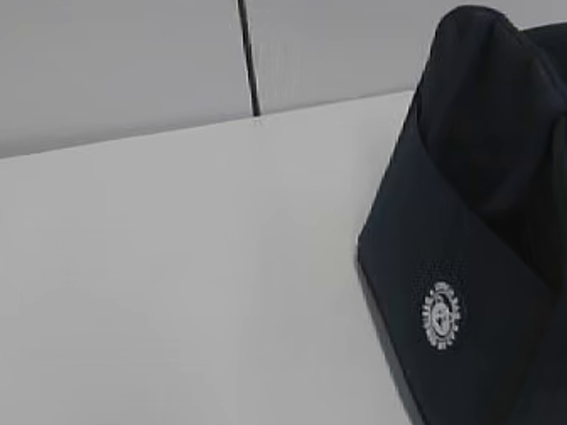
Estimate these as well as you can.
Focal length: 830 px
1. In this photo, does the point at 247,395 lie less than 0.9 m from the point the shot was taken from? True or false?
True.
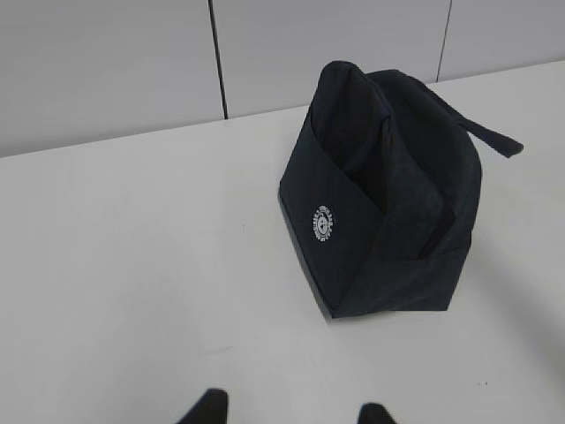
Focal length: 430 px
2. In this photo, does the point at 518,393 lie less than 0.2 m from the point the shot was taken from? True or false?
False.
